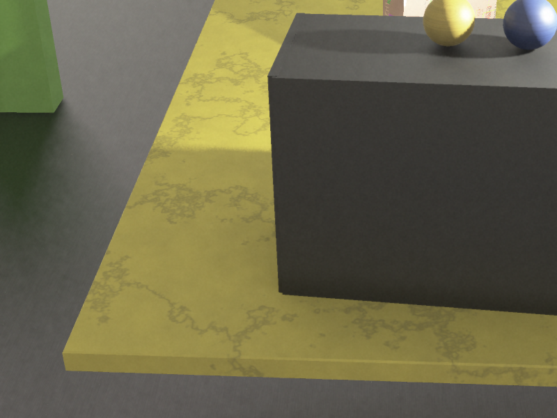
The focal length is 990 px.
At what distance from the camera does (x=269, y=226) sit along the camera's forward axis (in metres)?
1.333

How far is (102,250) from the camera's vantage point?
2.617 metres

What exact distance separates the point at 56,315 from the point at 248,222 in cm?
117.4

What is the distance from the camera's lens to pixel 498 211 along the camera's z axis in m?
1.087

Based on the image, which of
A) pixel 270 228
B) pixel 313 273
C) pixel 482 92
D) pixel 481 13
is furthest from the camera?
pixel 481 13

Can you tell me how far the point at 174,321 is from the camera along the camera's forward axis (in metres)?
1.166

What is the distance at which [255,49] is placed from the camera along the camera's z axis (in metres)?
1.860

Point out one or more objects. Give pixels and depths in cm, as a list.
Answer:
- ball (448,21): 106.7 cm

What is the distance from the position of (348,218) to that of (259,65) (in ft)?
2.385

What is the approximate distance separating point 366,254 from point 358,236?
2.6 centimetres

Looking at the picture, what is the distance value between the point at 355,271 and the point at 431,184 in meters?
0.149

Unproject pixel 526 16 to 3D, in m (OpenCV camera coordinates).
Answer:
(0.262, -0.204, 1.049)

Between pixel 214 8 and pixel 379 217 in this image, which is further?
pixel 214 8

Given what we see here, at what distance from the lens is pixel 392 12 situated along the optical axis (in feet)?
5.129

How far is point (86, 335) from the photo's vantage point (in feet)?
3.774

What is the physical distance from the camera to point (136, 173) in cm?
296.5

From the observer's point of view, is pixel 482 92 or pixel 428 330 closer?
pixel 482 92

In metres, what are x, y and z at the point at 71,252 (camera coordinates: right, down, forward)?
(-0.546, 0.115, 2.614)
